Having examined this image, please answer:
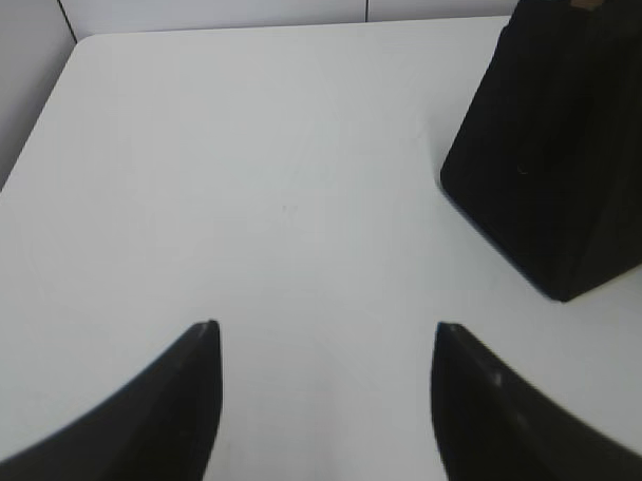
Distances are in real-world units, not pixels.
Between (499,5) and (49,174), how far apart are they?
0.601m

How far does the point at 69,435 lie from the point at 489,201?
1.379 ft

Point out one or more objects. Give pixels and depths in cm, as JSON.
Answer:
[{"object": "bag", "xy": [558, 145], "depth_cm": 37.7}]

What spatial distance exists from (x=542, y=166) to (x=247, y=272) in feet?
0.820

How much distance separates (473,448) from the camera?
9.3cm

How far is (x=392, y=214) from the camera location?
1.585 ft

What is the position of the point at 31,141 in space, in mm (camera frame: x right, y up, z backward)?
(-317, 108, -566)

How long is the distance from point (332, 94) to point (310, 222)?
0.199 meters

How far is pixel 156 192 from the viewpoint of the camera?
0.511 metres

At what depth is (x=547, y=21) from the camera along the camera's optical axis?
1.151 feet

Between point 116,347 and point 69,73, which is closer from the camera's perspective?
point 116,347

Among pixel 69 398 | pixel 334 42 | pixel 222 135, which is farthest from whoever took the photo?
pixel 334 42

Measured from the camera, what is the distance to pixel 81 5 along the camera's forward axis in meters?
0.672

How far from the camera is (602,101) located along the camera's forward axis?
342 millimetres

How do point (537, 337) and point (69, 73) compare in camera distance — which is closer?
point (537, 337)

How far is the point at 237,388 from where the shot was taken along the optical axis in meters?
0.382

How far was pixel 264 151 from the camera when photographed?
545 millimetres

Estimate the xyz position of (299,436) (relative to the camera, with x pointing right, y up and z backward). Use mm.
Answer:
(-15, -133, -360)
